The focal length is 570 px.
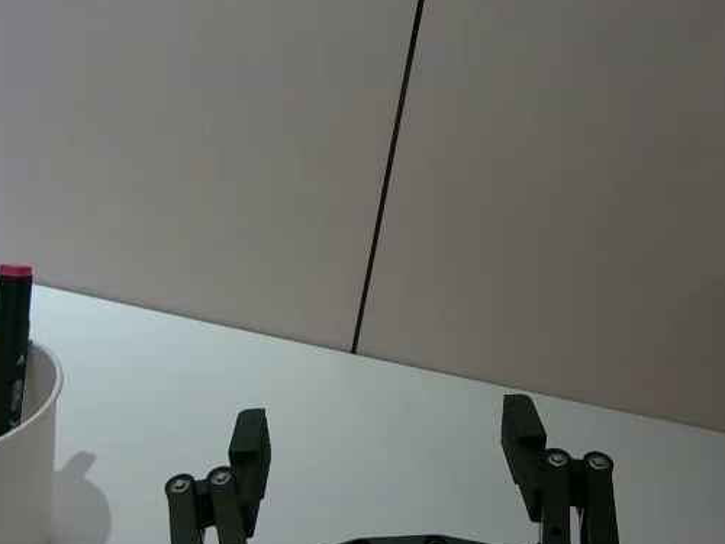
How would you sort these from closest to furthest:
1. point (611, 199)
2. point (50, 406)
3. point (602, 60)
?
point (50, 406) < point (602, 60) < point (611, 199)

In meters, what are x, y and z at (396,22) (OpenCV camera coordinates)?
(0.023, -0.171, 0.384)

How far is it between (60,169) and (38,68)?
8.1 centimetres

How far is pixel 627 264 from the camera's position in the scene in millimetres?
444

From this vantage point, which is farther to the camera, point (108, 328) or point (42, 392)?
point (108, 328)

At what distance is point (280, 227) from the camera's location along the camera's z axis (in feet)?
1.549

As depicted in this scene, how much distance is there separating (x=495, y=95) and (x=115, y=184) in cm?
31.4

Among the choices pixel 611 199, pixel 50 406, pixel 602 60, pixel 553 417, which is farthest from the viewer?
pixel 553 417

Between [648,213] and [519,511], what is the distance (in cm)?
23.8

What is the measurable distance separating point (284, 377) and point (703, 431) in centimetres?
37.6

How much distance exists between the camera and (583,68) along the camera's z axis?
0.380 meters

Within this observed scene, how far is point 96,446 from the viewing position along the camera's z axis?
39.2 centimetres

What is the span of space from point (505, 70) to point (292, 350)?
290 mm

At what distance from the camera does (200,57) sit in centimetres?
41.4

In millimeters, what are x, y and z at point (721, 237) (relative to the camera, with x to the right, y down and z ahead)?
(271, -26, 422)

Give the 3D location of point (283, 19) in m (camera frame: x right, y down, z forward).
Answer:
(-0.055, -0.177, 0.394)

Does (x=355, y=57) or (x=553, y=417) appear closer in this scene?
(x=355, y=57)

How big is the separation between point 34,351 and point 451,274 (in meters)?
0.301

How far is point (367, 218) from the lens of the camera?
457mm

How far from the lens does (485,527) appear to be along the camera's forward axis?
39.4 cm

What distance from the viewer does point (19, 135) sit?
1.530ft

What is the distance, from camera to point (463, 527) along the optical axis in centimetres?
39.2
